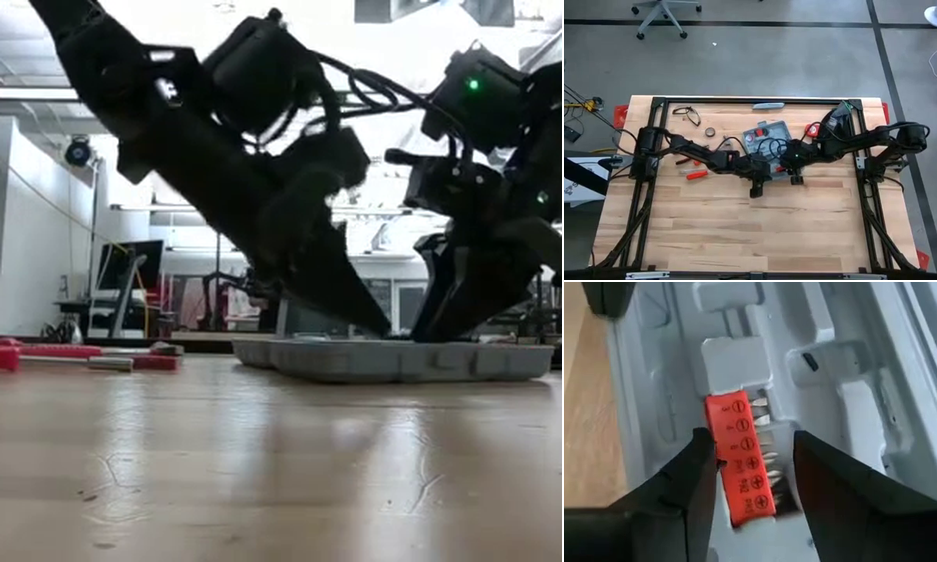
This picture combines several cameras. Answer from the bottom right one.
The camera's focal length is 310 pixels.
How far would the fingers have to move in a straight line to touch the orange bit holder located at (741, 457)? About 8 millimeters straight-line.
